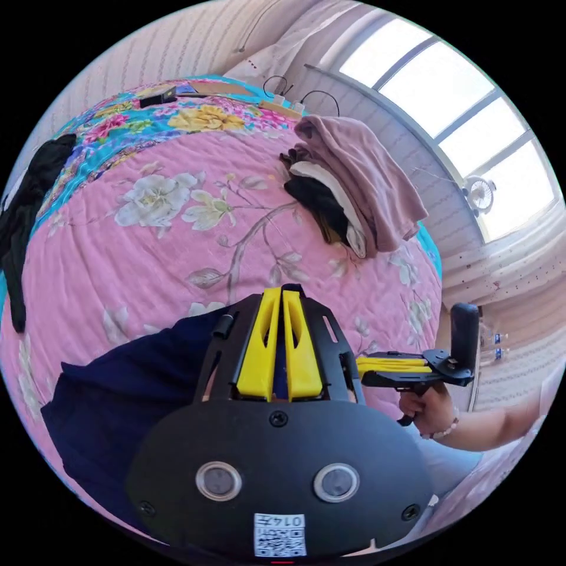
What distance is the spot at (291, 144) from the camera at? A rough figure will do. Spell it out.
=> Thirty-eight centimetres.
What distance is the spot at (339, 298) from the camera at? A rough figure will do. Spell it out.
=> Twenty-seven centimetres.
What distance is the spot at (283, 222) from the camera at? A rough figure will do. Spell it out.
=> Twenty-six centimetres.
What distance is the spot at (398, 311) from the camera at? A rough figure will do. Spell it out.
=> Thirty-three centimetres.
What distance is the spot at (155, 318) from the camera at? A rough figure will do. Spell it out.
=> Fifteen centimetres.
